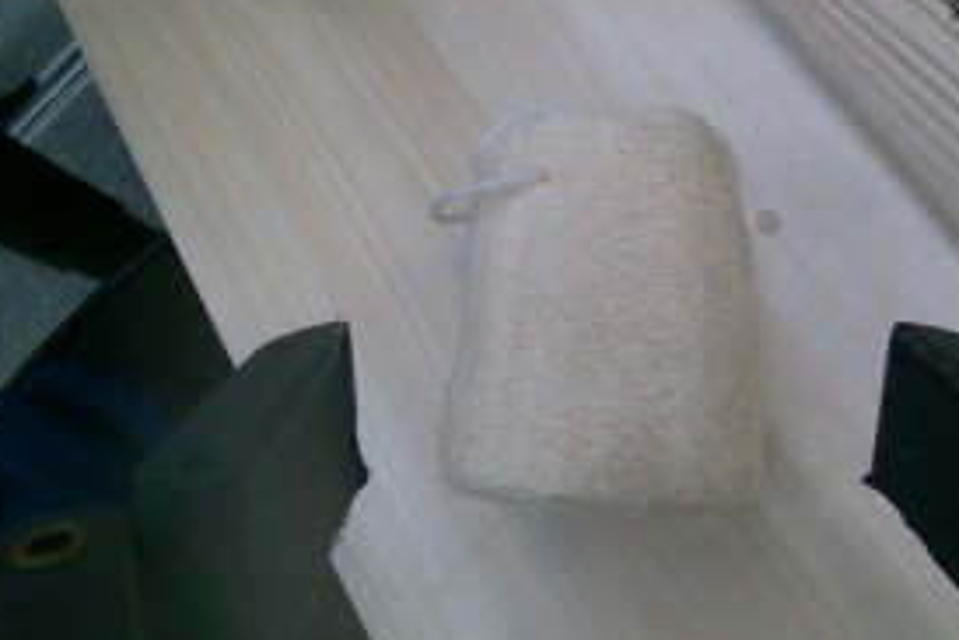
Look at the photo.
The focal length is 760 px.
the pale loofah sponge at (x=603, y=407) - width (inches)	2.2
